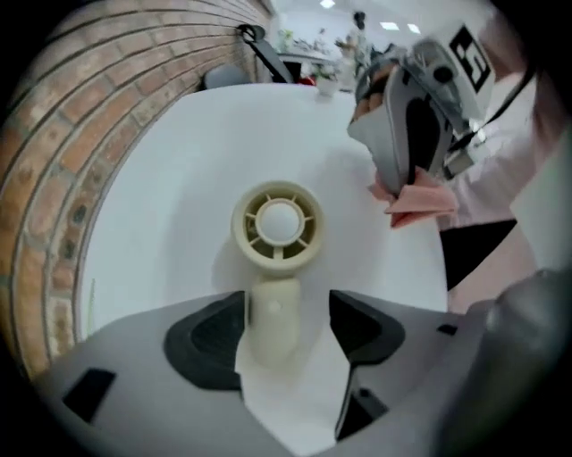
Can you tell me whether the spot at 222,284 or the spot at 326,149 is closer to the camera? Return JSON.
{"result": "spot at 222,284"}
i need the depth for the spot at 292,140
(Unit: mm) Return JSON.
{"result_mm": 181}
Along the viewing direction, how far away is the spot at 373,270? (Unit: mm) Return JSON.
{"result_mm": 129}
Work out how far the spot at 340,225 is from the camera's viewpoint. (Unit: mm) Return JSON.
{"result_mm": 143}
dist the spot at 292,140 to the spot at 326,149? (Unit: mm) Return JSON.
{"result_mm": 53}
How far apart, point to point, are the spot at 243,193 and the spot at 222,284? (Unit: mm) Return JSON.
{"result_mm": 99}
Find the distance between the spot at 243,193 and the camera. (Unit: mm) Return JSON.
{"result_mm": 147}
